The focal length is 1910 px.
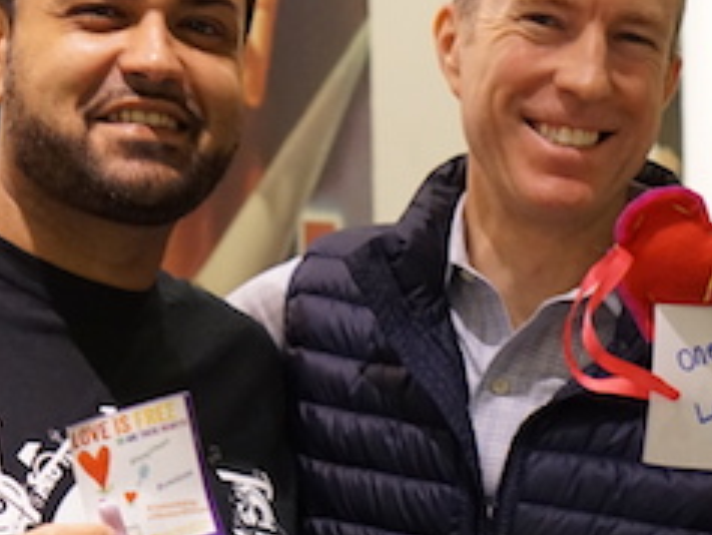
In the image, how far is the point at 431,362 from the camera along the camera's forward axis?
183 centimetres

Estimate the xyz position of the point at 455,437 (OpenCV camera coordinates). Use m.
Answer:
(0.09, 0.16, 1.79)

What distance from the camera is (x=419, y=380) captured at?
1824 mm

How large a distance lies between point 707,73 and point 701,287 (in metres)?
3.27

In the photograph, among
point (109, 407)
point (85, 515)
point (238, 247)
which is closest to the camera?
point (85, 515)

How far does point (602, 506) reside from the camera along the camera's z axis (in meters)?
1.75

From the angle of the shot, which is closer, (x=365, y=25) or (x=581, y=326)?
(x=581, y=326)

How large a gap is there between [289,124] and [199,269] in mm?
349

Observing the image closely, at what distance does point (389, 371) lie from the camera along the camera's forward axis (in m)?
1.87

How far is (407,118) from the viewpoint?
11.7 ft

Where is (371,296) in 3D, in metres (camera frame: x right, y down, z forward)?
(0.02, 0.03, 1.92)

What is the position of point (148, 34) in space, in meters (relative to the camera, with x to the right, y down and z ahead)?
(-0.18, -0.21, 1.71)

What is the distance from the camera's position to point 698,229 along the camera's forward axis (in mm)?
1614

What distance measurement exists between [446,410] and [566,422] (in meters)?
0.11

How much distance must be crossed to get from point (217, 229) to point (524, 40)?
1.08m

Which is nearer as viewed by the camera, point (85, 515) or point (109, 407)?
point (85, 515)

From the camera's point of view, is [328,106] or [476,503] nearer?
[476,503]

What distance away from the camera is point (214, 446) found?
1.77 meters

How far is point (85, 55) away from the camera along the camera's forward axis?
171cm

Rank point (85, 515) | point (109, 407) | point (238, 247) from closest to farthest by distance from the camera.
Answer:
1. point (85, 515)
2. point (109, 407)
3. point (238, 247)

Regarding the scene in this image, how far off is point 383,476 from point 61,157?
43 centimetres

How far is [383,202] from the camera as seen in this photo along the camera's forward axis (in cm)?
348

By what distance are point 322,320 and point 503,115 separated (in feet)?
0.91
